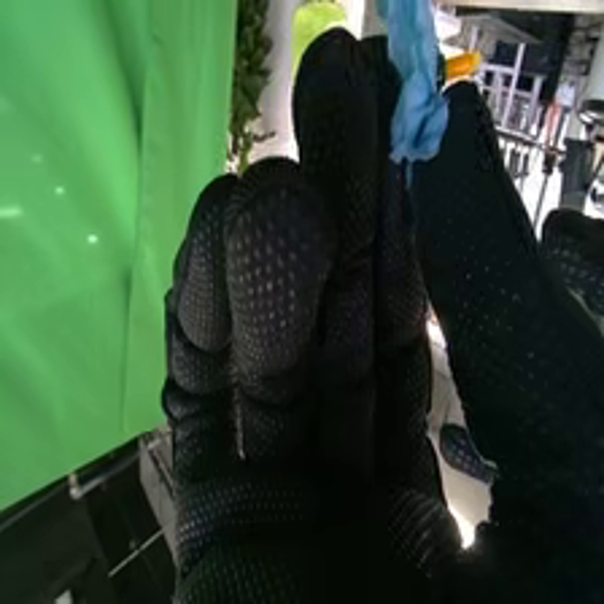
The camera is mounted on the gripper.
(1) how far is the surface at (x=74, y=303) from the surface at (x=76, y=262) in real life
Give it in mm.
Solution: 83
(2) If you measured from the camera, would the surface at (x=144, y=365) or the surface at (x=74, y=303) be closer?
Solution: surface at (x=74, y=303)
(3) What's the depth of the surface at (x=168, y=60) in this frame? Give it in mm.
Solution: 1086
(4) Can you tell if the surface at (x=76, y=262) is more than 2000 mm away from the camera? (yes/no)
Solution: No.
(5) How far does the surface at (x=144, y=365) sit from the surface at (x=168, y=60)? Give it in mm.
Solution: 679
